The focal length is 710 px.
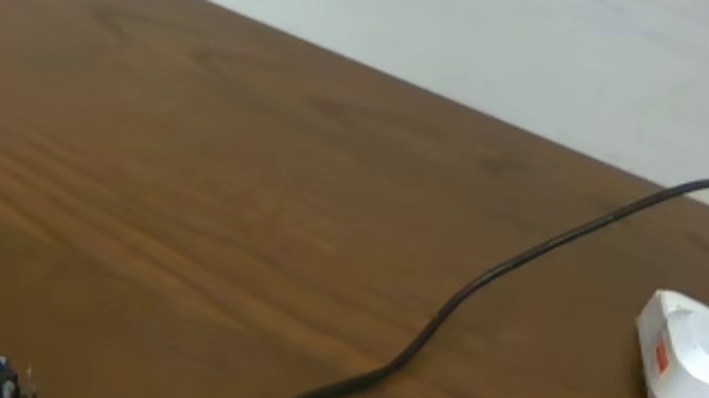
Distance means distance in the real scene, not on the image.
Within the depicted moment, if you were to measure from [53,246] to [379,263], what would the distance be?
17.1cm

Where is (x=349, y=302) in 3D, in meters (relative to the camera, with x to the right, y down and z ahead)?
(-0.003, 0.053, 0.371)

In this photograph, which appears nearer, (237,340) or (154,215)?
(237,340)

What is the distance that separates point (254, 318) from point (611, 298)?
0.765 feet

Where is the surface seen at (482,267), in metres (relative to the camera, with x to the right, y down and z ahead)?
(0.077, 0.041, 0.432)

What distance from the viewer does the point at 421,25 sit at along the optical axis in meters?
0.600

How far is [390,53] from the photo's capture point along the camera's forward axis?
2.033 feet

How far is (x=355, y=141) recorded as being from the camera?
512mm

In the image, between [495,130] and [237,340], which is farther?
[495,130]

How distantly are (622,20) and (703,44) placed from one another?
0.065 metres

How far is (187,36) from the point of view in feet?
1.862

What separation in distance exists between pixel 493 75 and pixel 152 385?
412 mm

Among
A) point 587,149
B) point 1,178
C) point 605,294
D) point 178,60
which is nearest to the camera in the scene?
point 1,178

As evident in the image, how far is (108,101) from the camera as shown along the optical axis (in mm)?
455

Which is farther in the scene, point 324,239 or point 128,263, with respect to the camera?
point 324,239

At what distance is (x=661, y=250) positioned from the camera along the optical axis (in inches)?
20.40

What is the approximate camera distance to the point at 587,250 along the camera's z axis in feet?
1.597

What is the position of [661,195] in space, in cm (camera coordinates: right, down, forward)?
(25.3, -0.3, 58.1)

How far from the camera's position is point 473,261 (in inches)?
17.18

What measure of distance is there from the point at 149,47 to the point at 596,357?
379 mm

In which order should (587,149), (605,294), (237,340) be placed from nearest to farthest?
1. (237,340)
2. (605,294)
3. (587,149)

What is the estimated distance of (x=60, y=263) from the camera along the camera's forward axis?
0.333 m

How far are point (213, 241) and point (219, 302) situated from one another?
1.74 inches
